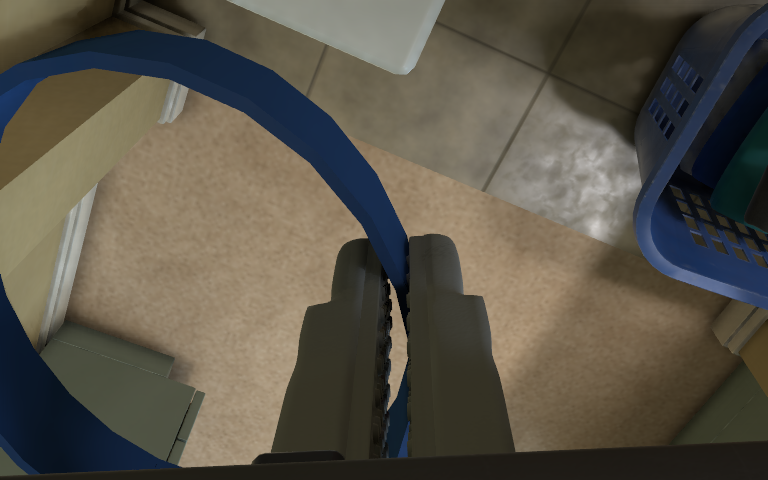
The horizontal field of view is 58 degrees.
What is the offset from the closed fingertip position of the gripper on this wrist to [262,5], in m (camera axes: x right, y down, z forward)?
(-0.096, -0.185, 0.361)

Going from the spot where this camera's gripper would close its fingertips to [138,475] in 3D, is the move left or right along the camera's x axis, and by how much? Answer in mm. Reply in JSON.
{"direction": "left", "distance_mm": 31}

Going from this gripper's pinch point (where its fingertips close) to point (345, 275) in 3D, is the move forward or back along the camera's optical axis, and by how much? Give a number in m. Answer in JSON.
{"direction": "back", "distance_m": 0.021}

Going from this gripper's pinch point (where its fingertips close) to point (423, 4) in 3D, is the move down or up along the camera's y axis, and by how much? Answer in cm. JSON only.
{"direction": "up", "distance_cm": 18.4}

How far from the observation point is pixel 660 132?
95.5cm

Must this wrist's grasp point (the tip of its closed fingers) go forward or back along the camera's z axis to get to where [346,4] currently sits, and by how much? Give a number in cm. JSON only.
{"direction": "forward", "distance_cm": 35.7}

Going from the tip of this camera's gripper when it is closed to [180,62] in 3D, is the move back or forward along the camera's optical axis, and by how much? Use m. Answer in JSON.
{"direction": "back", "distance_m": 0.038}

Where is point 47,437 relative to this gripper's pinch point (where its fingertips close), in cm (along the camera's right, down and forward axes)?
(-8.8, 4.1, 0.9)

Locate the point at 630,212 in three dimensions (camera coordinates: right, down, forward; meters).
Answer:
(0.419, -0.047, 1.178)

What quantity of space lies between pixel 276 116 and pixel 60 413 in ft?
0.351

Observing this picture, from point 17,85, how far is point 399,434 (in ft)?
0.358

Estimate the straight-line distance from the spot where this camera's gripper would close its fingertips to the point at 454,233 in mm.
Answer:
1055

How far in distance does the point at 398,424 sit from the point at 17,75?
111 millimetres

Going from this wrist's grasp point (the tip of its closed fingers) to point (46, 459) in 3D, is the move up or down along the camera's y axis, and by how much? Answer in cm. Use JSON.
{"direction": "down", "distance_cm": 4.6}

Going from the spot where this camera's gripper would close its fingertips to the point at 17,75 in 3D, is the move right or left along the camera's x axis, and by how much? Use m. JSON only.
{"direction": "left", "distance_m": 0.070}

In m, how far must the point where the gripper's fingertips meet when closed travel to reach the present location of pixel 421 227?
1.047

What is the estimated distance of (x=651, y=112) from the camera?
109.0cm

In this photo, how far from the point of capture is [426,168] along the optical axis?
115.5 cm

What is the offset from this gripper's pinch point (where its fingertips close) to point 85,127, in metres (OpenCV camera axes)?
(-0.309, -0.123, 0.546)

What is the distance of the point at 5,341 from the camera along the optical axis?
17.0 cm
